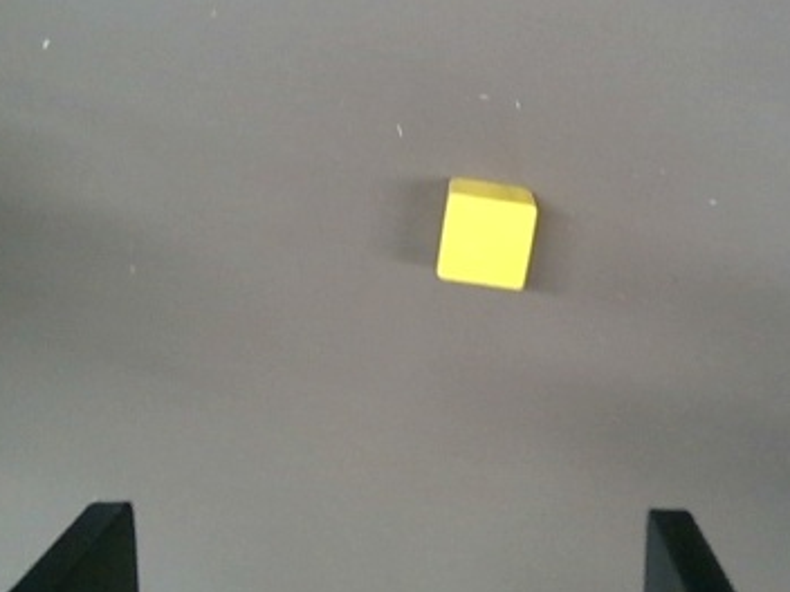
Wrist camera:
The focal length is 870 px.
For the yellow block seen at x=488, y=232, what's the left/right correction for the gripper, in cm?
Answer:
3.1 centimeters right or so.
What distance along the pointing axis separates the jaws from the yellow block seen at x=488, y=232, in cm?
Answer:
Around 32.6 centimeters forward.
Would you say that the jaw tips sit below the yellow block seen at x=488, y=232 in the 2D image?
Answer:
Yes.
